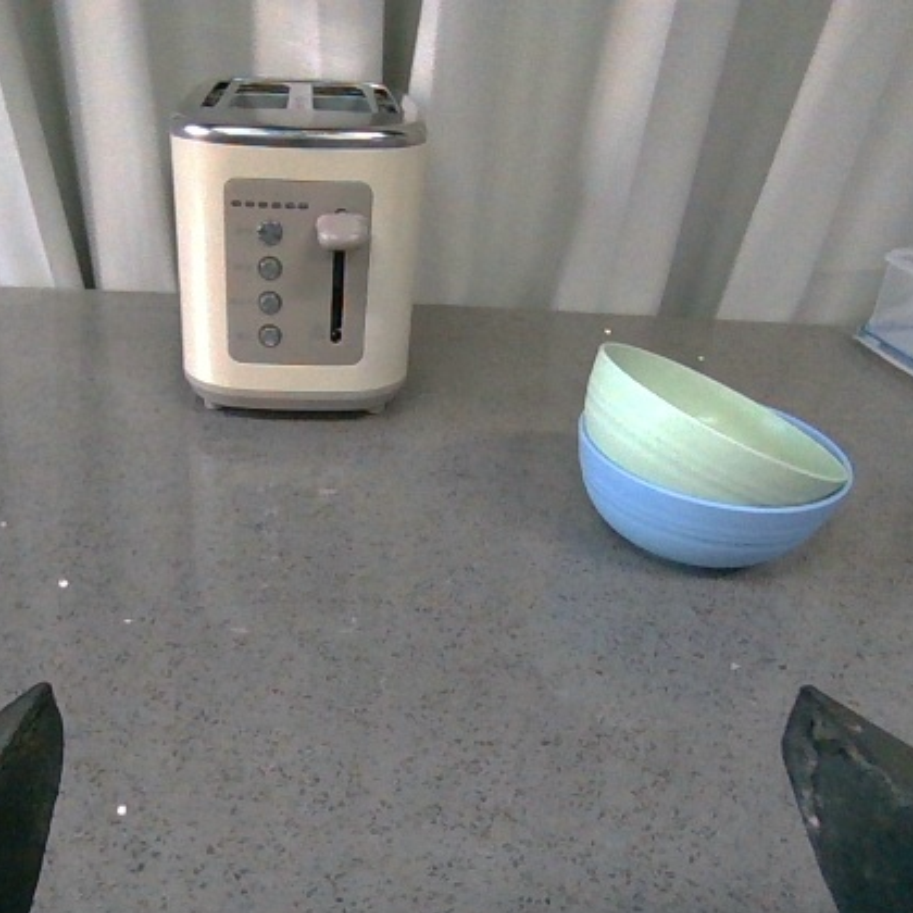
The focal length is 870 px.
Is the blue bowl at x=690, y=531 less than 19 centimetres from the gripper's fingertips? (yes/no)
No.
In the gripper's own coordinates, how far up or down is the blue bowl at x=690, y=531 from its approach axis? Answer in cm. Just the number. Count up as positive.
-13.6
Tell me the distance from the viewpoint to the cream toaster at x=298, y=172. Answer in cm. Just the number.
48.6
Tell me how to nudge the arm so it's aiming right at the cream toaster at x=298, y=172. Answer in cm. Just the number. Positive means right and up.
[-2.8, +0.2]
